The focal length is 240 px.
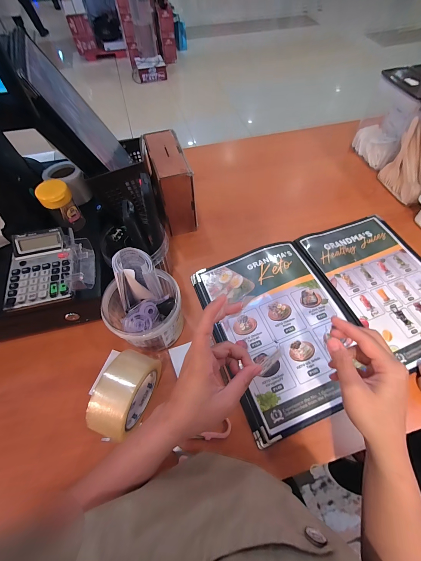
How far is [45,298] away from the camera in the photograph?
35.4 cm

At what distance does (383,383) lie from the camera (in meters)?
0.234

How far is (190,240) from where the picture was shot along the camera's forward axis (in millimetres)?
558

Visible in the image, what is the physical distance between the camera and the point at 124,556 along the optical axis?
170 millimetres

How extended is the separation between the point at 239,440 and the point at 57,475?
0.852 feet

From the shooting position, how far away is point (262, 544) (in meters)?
0.181

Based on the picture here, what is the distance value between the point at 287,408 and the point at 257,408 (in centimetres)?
4.5

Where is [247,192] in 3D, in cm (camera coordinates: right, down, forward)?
(9.2, -22.0, 60.9)

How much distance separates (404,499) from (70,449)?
41.0 cm

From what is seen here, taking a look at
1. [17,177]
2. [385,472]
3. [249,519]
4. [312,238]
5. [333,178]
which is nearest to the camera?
[249,519]

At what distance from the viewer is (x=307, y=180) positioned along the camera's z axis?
647 millimetres

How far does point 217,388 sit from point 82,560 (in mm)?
148

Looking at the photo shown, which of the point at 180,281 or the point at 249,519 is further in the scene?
the point at 180,281

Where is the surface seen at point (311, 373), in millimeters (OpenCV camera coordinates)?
(163, 149, 391)

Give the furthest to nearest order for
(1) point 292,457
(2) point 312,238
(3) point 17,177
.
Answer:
1. (2) point 312,238
2. (3) point 17,177
3. (1) point 292,457

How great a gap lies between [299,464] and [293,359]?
5.68 inches

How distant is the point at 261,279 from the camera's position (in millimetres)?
478

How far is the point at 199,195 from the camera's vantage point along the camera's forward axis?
1.964 ft

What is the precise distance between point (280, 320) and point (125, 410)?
284 mm

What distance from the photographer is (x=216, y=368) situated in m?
0.278

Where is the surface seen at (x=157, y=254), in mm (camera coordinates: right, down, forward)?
(-89, -44, 410)

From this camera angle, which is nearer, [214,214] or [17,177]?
[17,177]

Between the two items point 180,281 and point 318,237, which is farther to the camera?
point 318,237
